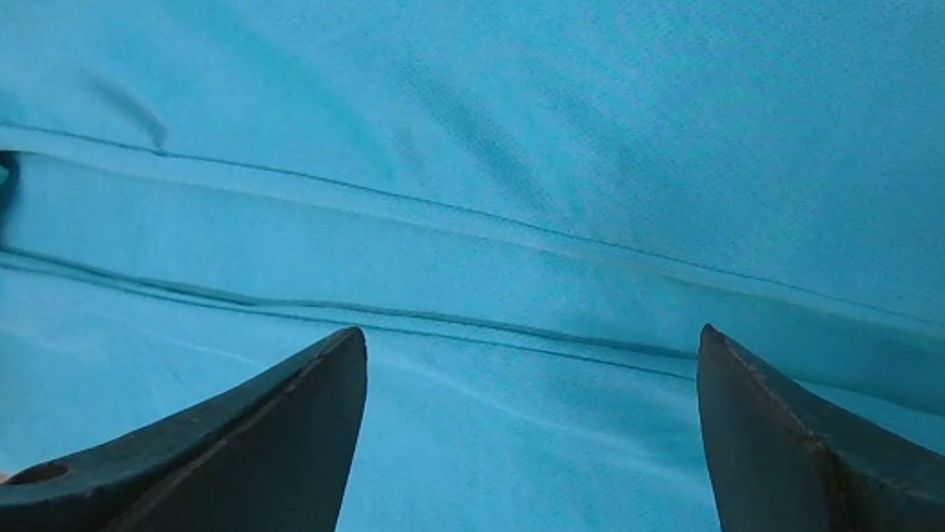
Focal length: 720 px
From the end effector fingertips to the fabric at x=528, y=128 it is 0.086m.
